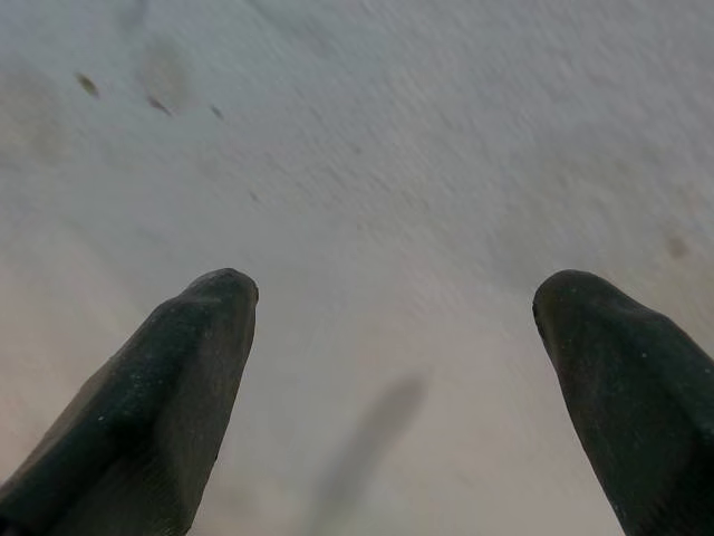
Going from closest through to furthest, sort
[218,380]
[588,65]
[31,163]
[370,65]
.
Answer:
1. [218,380]
2. [588,65]
3. [370,65]
4. [31,163]

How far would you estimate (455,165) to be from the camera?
13.7 cm

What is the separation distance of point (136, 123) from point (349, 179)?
9.2 centimetres

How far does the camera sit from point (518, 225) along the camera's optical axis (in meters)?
0.14

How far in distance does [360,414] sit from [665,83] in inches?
7.30

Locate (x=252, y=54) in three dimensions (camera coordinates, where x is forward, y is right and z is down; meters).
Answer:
(0.143, -0.033, -0.064)

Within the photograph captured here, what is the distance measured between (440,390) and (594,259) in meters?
0.09

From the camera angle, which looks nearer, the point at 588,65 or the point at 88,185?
the point at 588,65

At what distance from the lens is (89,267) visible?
254mm

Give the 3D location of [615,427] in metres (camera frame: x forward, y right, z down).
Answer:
(0.073, 0.041, 0.027)

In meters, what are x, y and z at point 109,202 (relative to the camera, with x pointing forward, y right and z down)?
(0.214, -0.117, -0.026)

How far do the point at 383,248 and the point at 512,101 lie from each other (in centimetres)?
6.7

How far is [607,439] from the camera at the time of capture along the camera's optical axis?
0.07 meters

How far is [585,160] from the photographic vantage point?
12.2cm

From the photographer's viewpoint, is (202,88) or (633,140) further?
(202,88)

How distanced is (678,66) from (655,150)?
20 millimetres

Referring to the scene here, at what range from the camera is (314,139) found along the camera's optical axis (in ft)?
0.50

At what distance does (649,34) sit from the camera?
4.01 inches

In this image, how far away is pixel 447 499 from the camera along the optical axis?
24.0cm

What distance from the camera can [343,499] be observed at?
28.7cm

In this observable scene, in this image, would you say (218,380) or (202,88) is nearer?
(218,380)

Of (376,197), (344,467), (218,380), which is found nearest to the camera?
(218,380)

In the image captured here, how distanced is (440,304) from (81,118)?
0.545 ft
